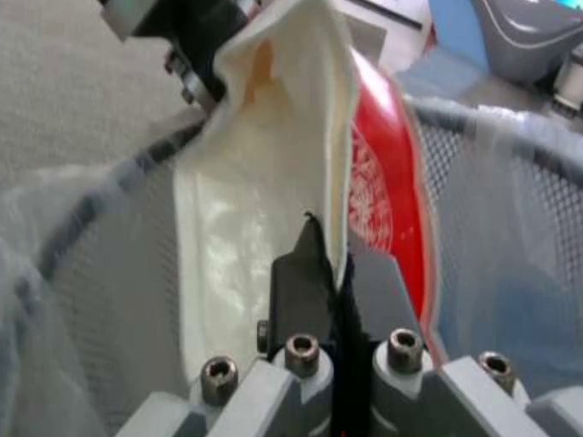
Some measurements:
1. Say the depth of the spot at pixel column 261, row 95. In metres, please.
approximately 0.14 m
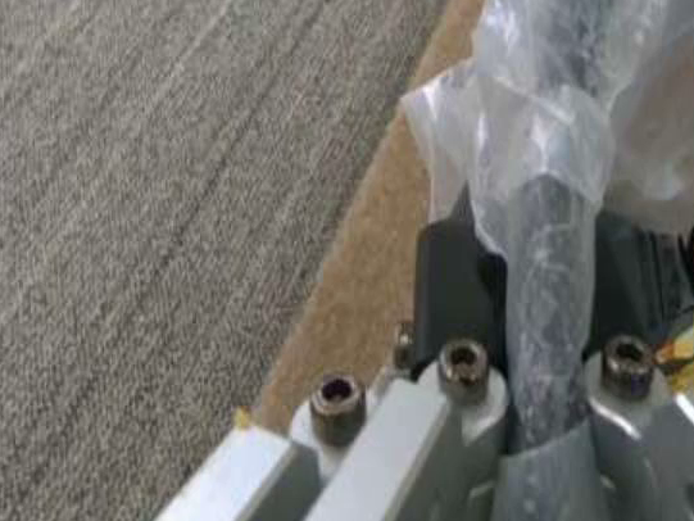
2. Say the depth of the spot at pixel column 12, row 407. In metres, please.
approximately 0.41 m
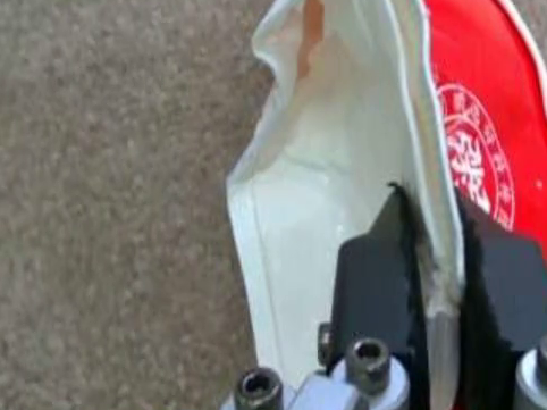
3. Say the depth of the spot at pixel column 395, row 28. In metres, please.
approximately 0.12 m
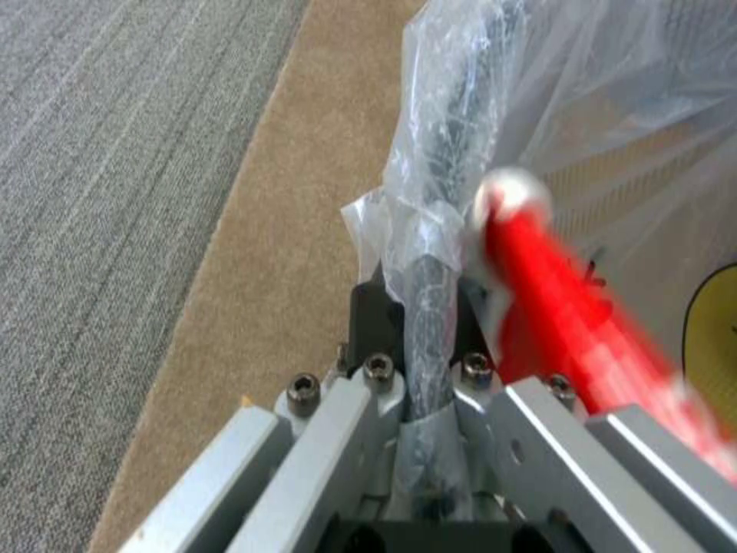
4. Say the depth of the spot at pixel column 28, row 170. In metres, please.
approximately 0.49 m
